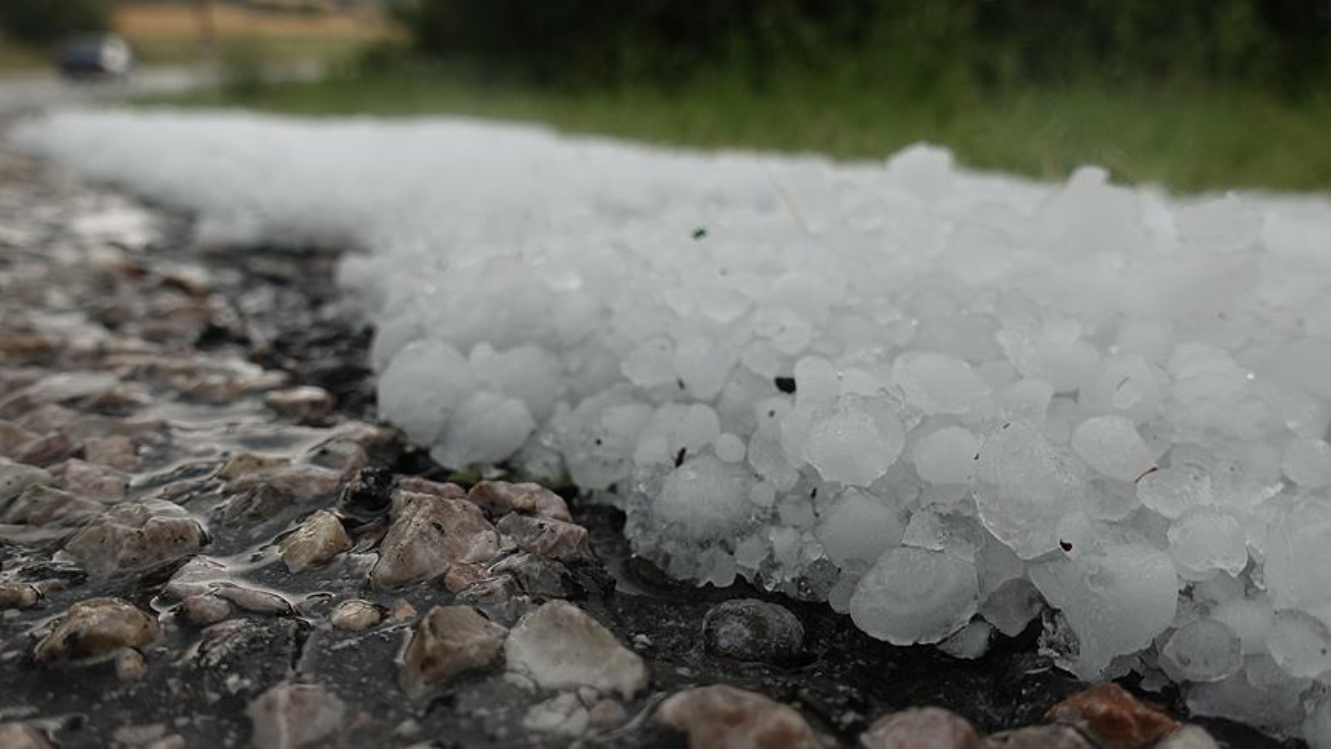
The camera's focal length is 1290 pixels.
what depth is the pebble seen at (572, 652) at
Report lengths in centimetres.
12.0 cm

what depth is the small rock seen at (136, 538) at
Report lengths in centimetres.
13.6 cm

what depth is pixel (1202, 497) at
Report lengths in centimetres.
12.7 cm

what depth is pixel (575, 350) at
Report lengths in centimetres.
17.4 cm

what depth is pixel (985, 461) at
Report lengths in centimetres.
12.9 cm

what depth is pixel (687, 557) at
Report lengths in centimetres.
14.1 cm

